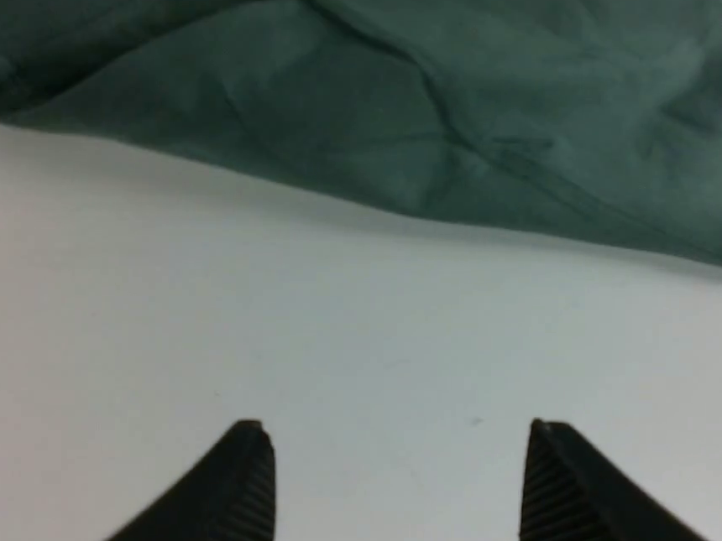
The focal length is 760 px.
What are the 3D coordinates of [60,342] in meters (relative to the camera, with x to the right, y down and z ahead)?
(-0.087, 0.021, 0.223)

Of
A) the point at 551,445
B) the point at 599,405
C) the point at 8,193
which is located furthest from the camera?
the point at 599,405

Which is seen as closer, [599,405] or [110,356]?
[110,356]

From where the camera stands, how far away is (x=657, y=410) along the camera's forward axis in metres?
0.289

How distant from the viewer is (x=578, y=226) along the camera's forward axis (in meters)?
0.277

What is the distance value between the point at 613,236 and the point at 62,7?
198 mm

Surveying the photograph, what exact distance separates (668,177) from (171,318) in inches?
7.52

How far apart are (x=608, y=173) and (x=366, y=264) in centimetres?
10.1

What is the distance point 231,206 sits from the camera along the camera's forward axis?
0.239m

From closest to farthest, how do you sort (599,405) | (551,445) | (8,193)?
(551,445) < (8,193) < (599,405)

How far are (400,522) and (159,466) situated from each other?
0.269 ft

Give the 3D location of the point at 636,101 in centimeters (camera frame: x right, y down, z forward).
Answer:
(10.4, -6.4, 28.4)

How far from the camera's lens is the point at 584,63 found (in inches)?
10.89

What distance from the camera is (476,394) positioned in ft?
0.868

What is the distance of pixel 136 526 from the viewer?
0.277 feet

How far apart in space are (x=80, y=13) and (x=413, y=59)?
0.101 meters

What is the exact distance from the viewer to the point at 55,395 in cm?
22.2

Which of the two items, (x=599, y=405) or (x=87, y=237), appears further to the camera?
(x=599, y=405)

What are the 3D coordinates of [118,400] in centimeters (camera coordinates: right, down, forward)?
(-7.2, 3.9, 22.7)

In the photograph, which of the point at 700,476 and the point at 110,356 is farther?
the point at 700,476

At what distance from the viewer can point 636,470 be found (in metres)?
0.286

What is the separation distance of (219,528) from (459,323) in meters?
0.185

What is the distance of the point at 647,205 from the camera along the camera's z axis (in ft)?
0.938
